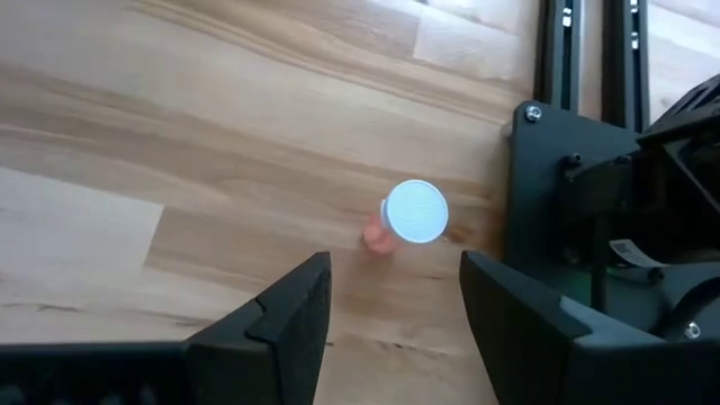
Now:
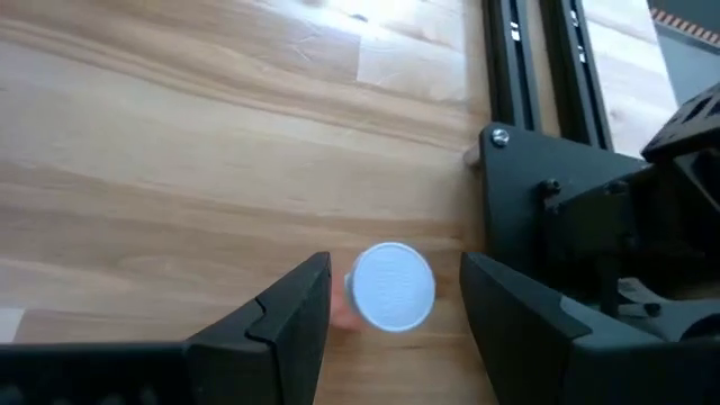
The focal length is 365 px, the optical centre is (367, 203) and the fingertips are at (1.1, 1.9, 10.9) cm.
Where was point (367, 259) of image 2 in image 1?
[399, 189]
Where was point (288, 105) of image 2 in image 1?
[352, 74]
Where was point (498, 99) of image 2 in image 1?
[542, 79]
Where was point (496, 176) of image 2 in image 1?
[524, 148]
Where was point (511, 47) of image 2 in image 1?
[559, 33]
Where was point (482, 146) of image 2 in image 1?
[515, 121]
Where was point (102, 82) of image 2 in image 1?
[210, 48]
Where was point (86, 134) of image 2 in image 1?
[201, 87]
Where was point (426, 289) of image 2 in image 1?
[441, 217]
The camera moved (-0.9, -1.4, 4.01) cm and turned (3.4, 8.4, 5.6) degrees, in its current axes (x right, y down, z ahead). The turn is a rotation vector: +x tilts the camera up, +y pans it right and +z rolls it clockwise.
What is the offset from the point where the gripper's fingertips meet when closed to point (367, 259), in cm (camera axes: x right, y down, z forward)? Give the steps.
Same point in image 1: (399, 189)
Lens distortion: small
With the camera's turn undone = (399, 189) rotated by (-3.4, -8.4, -5.6) degrees = (345, 210)
Disparity in y = 210 - 259 = -49 px
Pixels from centre = 210 - 203 = 7 px
Depth = (focal length * move down - pixels from centre * move ahead) / disparity = (365 * (-1.4) - 7 * 4.01) / (-49) = (-511 - 28.07) / (-49) = -539.07 / (-49) = 11.0 cm
Right of the camera = (x - centre x) * depth / focal length = (367 - 367) * 11.0 / 365 = 0.0 cm
Down from the camera = (y - centre y) * depth / focal length = (259 - 203) * 11.0 / 365 = 1.7 cm
Offset = (right, down, depth) - fingertips = (0.0, 1.7, 11.0) - (1.1, 1.9, 10.9) = (-1.1, -0.2, 0.1) cm
If I closed now, would that point be between the fingertips? yes
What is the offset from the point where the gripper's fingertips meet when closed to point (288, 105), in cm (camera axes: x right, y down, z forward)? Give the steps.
Same point in image 1: (352, 74)
Lens distortion: small
With the camera's turn undone = (352, 74) rotated by (-3.4, -8.4, -5.6) degrees = (287, 100)
Disparity in y = 100 - 105 = -5 px, too small to triangulate
Depth: about 19.0 cm
Right of the camera = (x - centre x) * depth / focal length = (288 - 367) * 19.0 / 365 = -4.1 cm
Down from the camera = (y - centre y) * depth / focal length = (105 - 203) * 19.0 / 365 = -5.1 cm
Offset = (right, down, depth) - fingertips = (-4.1, -5.1, 19.0) - (1.1, 1.9, 10.9) = (-5.2, -7.0, 8.1) cm
If I closed now, would that point be between the fingertips? no
